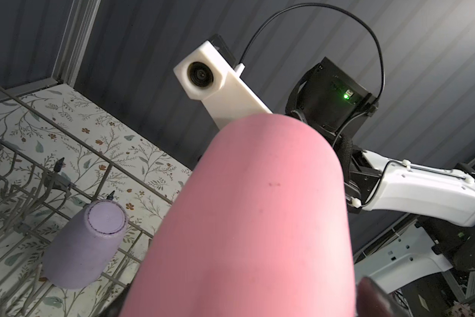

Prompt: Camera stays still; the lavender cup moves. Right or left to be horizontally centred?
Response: Right

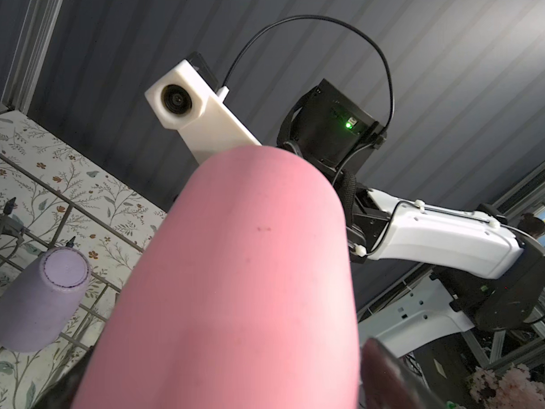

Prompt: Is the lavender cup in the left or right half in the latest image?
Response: Left

